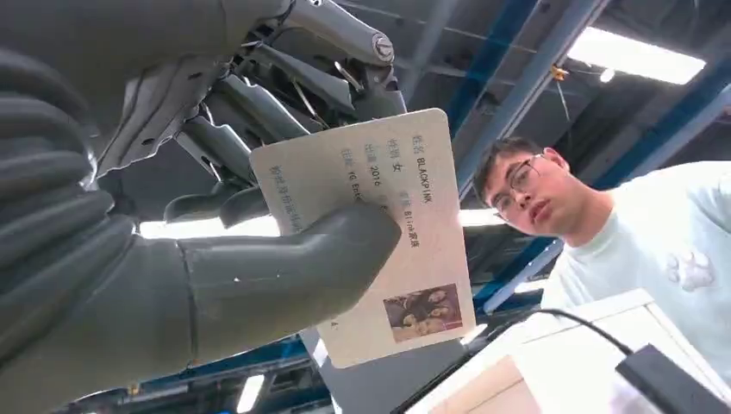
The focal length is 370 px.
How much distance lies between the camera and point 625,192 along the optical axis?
68.3cm

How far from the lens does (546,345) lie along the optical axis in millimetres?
309

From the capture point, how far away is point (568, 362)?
0.995 ft

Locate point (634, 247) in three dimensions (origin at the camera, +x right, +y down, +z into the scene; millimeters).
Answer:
(444, 59, 628)

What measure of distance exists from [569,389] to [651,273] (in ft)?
1.420

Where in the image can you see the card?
(432, 246)

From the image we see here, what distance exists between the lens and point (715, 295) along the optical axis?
0.529 meters

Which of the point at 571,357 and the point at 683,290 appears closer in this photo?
the point at 571,357

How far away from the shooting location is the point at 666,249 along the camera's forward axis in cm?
58.4

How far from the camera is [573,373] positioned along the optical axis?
298mm

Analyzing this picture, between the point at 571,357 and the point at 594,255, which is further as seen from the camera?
the point at 594,255

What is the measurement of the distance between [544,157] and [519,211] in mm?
120

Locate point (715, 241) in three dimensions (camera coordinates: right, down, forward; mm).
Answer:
(503, 42, 541)

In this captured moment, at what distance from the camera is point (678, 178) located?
1.985 feet

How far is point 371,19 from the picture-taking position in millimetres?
1920

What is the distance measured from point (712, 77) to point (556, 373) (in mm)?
3643

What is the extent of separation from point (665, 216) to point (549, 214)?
17.4cm
